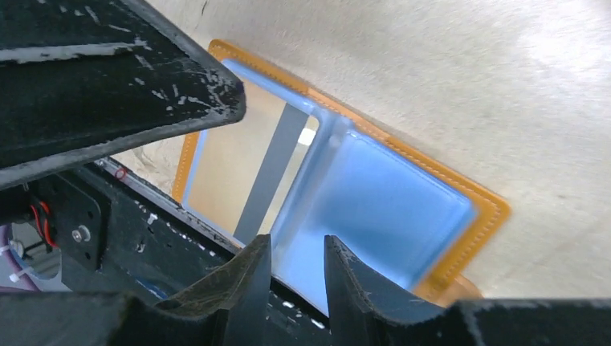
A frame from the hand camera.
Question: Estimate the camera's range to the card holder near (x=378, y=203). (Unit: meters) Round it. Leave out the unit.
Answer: 0.15

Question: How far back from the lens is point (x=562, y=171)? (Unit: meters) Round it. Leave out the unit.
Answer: 0.13

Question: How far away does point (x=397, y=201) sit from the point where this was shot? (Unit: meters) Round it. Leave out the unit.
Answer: 0.15

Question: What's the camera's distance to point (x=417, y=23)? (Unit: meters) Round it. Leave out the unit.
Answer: 0.14

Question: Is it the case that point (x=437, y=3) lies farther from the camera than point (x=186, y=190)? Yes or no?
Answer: No

